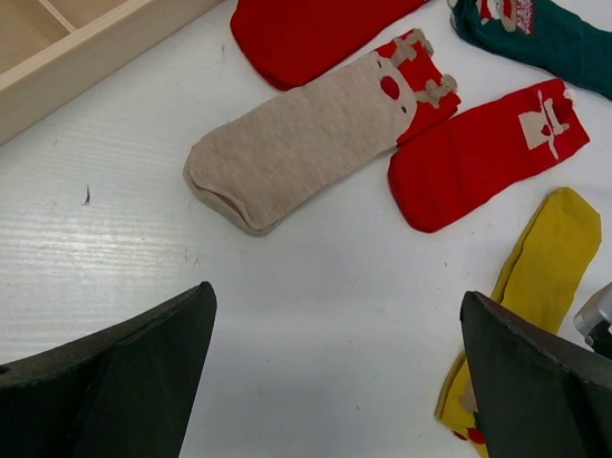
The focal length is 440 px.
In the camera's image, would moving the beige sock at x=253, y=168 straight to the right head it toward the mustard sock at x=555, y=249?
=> yes
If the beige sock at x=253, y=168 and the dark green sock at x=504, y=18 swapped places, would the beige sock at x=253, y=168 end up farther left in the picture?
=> no
